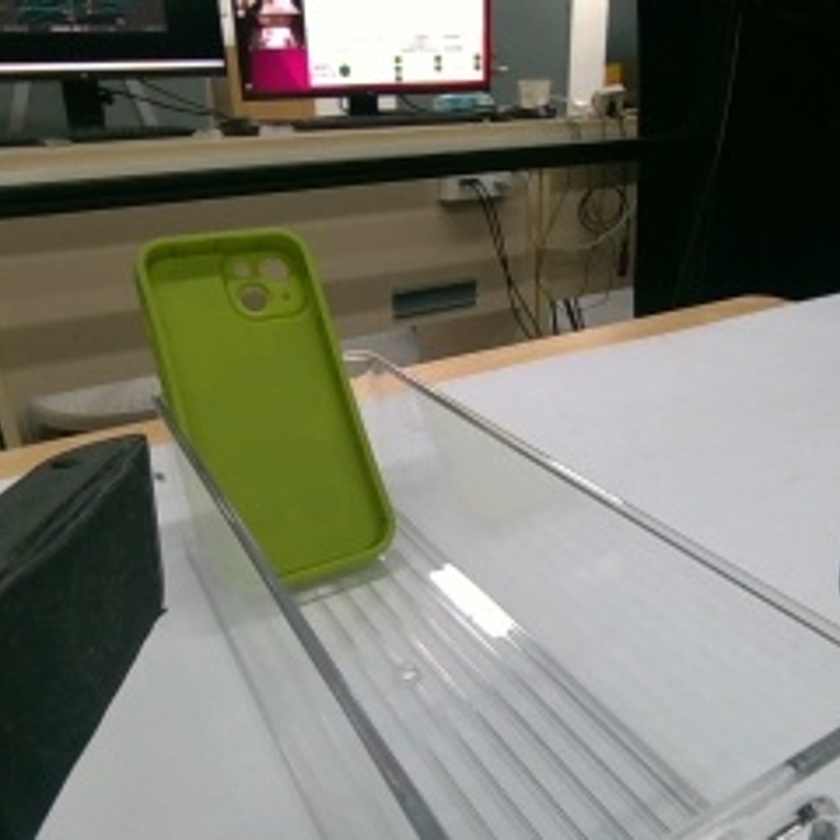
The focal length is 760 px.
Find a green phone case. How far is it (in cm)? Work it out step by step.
Position in the image: (253, 379)
Endpoints: (209, 235), (318, 575)
Size in pixels = √((318 - 209)² + (575 - 235)²) = 357 px
Real size ≈ 15.3 cm
Distance = focal length · real size / size in pixels = 760 · 15.3 / 357 = 32.6 cm
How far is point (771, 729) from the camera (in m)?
0.188
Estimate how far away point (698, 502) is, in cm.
36.1
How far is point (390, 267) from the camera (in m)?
1.639
